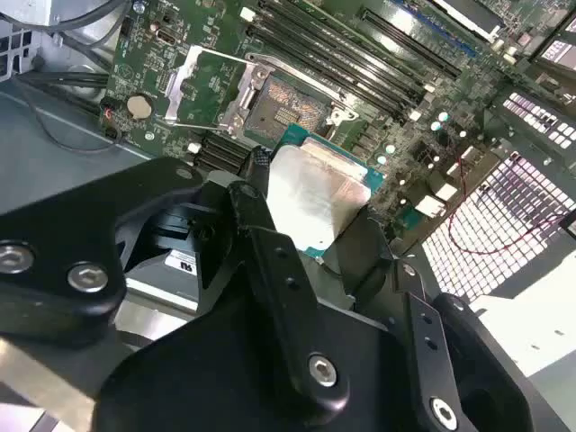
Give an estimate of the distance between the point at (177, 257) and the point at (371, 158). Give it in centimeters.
18.8 cm

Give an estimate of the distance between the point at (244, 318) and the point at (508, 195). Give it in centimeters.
26.3 cm

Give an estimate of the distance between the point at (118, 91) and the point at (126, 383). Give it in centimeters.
29.6 cm

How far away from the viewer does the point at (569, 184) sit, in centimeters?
22.6 cm

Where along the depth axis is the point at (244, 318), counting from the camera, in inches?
2.9 in

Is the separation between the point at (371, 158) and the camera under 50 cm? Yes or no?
yes

